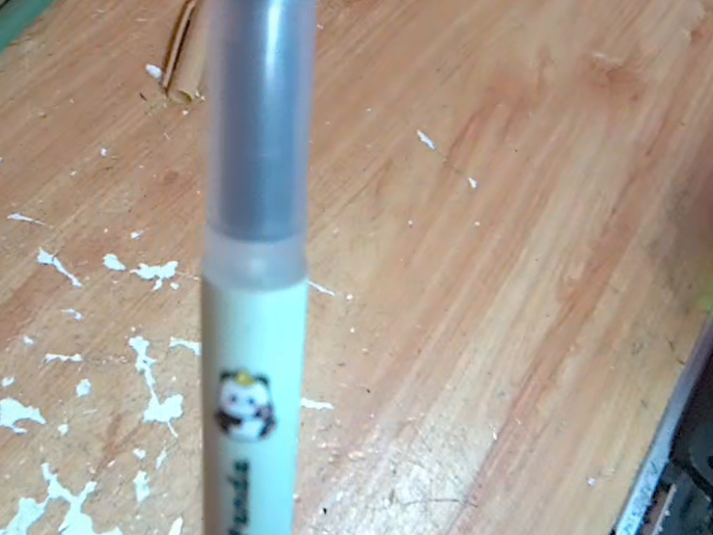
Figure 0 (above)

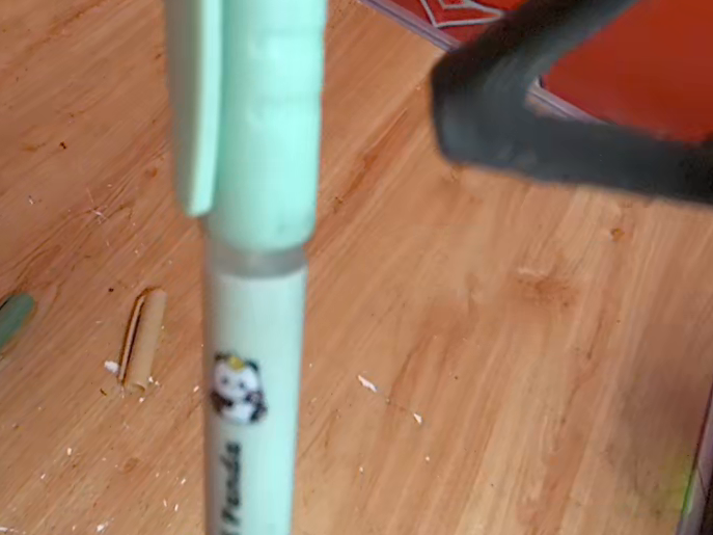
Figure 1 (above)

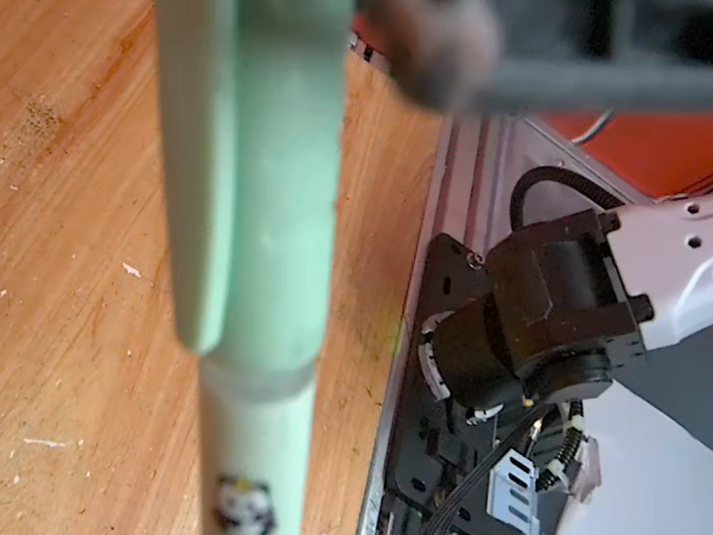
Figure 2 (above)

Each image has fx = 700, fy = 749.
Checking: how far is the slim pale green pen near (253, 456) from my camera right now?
The slim pale green pen near (253, 456) sits about 0.070 meters away.
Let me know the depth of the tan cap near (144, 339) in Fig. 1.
About 0.392 meters from the camera.
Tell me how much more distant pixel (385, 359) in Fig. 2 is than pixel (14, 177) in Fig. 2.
by 0.112 meters
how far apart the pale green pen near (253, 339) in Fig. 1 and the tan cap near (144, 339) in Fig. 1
I'd say 0.335 meters.
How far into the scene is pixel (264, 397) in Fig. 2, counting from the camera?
About 0.067 meters.
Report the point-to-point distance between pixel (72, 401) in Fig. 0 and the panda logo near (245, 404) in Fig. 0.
Close to 0.229 meters.
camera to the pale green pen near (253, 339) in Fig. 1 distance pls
About 0.077 meters.
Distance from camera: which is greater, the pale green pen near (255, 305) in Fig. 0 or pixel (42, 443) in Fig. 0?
The more distant is pixel (42, 443) in Fig. 0.
